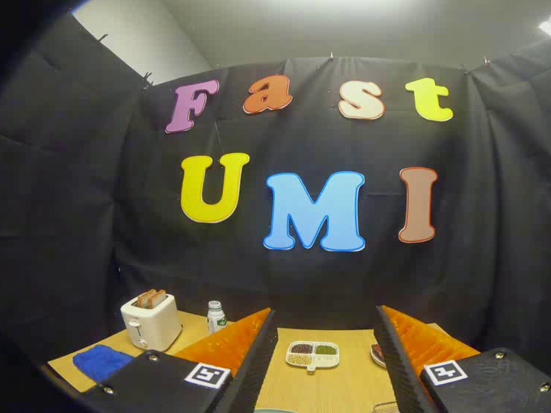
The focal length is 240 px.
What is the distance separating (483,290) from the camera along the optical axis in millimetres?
575

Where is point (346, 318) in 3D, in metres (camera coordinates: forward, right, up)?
(0.768, 0.241, -0.470)

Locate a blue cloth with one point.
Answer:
(101, 362)

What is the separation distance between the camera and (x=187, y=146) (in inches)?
39.38

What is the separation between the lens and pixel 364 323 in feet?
2.46

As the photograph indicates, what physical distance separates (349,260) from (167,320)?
0.65m

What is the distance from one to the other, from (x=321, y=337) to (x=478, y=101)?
1243 mm

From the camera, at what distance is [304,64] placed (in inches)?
35.16

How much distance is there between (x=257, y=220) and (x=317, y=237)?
228 millimetres

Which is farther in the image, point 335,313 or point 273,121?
point 273,121

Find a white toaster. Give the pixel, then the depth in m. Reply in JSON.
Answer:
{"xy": [151, 321], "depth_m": 0.548}

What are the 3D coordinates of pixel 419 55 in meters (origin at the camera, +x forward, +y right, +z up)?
(1.252, 1.002, 1.365)

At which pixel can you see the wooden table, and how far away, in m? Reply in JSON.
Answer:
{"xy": [345, 391], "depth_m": 0.392}

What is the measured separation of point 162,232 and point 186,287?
0.966 ft

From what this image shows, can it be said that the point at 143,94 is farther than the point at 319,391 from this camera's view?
Yes

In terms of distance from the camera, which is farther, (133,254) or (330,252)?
(133,254)

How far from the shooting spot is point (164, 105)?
1078 millimetres

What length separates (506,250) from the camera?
52.8 cm

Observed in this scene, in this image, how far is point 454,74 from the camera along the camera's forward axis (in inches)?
28.03

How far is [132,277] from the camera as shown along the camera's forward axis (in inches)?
41.51

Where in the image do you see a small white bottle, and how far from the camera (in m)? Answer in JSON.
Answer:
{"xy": [216, 315], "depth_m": 0.626}
